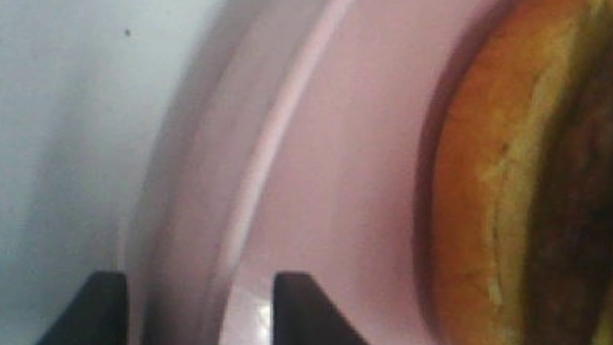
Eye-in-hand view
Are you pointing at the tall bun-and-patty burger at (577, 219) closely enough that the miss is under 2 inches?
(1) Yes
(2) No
2
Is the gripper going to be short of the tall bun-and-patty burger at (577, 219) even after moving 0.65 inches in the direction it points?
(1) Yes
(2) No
1
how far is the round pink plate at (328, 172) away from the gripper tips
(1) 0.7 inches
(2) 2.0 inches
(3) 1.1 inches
2
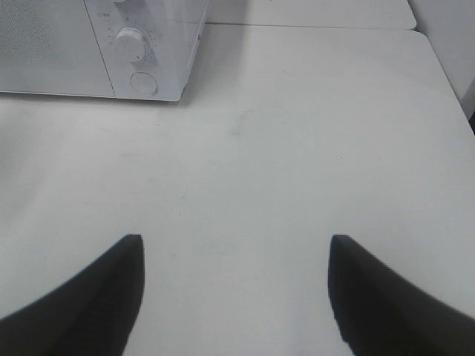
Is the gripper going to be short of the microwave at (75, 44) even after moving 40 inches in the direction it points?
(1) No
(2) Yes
1
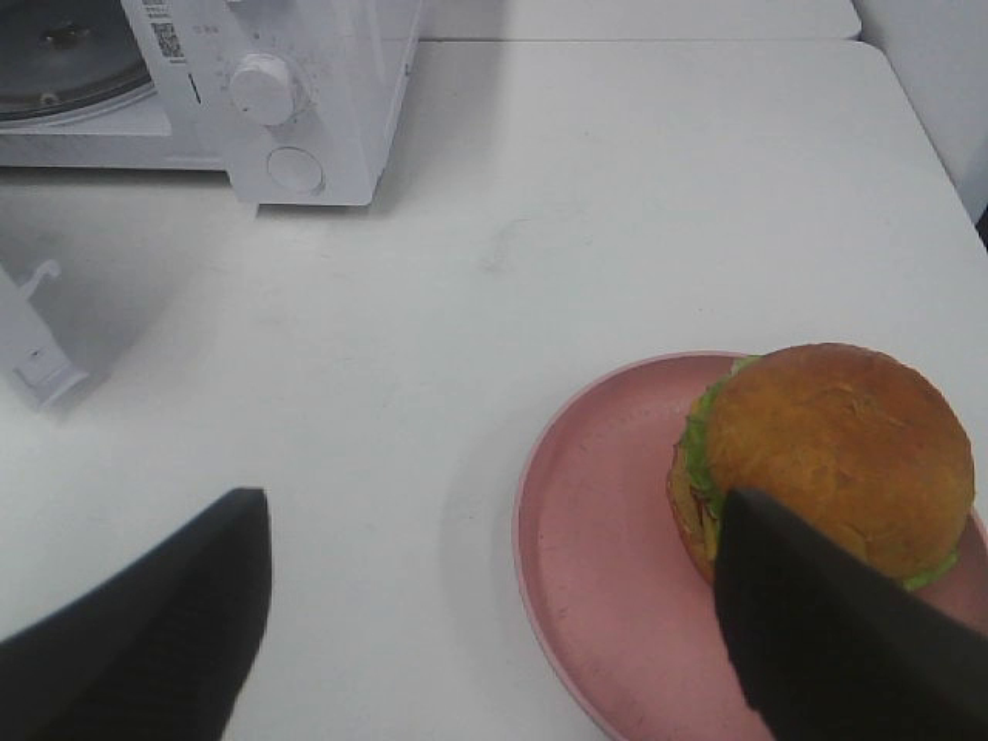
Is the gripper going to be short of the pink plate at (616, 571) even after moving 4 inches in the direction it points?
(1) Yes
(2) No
1
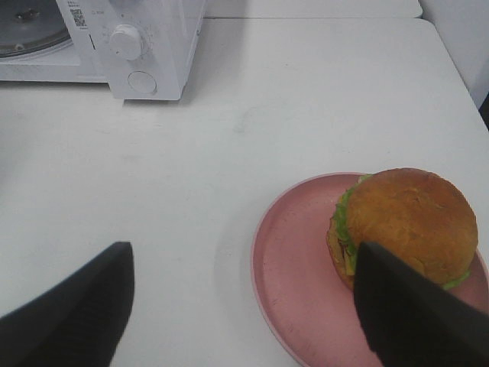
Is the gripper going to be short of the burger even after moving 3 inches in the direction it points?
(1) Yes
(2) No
1
